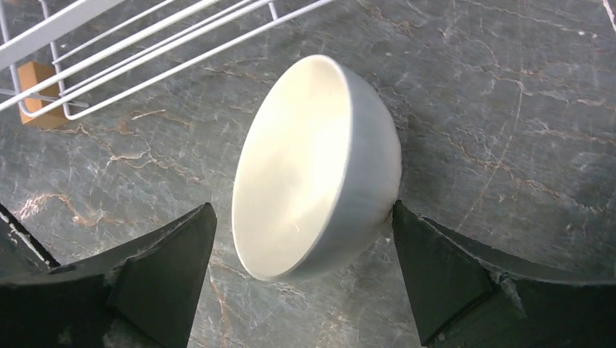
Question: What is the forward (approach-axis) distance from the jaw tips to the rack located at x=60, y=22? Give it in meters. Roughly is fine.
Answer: 0.06 meters.

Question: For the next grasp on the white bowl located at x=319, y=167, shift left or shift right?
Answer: Right.

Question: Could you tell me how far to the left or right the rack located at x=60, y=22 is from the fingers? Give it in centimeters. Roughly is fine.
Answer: 11 centimeters left.

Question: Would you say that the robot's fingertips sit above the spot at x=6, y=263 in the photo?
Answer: Yes.

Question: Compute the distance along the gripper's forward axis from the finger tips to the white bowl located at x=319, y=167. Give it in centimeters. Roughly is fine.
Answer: 5 centimeters.

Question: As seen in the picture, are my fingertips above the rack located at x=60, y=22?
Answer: No.

